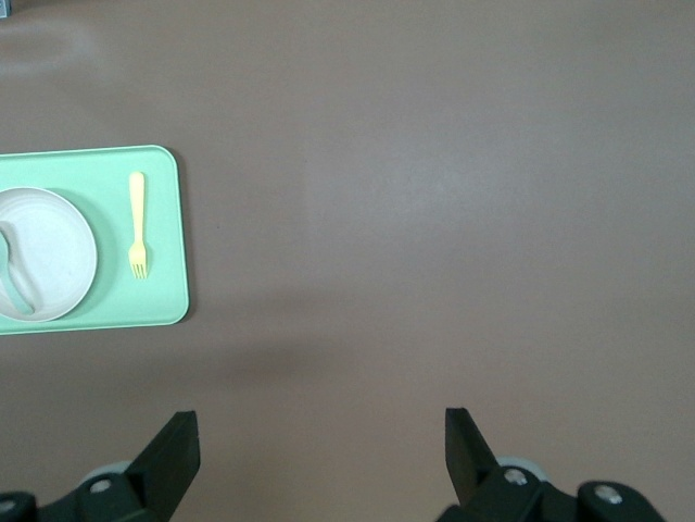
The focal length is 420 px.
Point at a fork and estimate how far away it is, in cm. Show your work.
Pixel: (136, 255)
Edge pixels: (134, 172), (138, 277)
Size in the image = √((138 - 134)² + (277 - 172)²) = 105 px
Physical size ≈ 15.6 cm
Distance = focal length · physical size / size in the image = 420 · 15.6 / 105 = 62.4 cm
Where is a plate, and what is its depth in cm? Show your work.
Pixel: (49, 236)
Edge pixels: (48, 190), (48, 320)
Size in the image = 320 - 190 = 130 px
Physical size ≈ 19.1 cm
Distance = focal length · physical size / size in the image = 420 · 19.1 / 130 = 61.7 cm
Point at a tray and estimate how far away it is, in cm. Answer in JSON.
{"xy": [90, 178], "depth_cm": 61.7}
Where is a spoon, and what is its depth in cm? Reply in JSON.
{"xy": [20, 303], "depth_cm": 61.6}
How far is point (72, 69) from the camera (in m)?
0.61
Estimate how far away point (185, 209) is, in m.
0.62
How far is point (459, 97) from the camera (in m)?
0.61
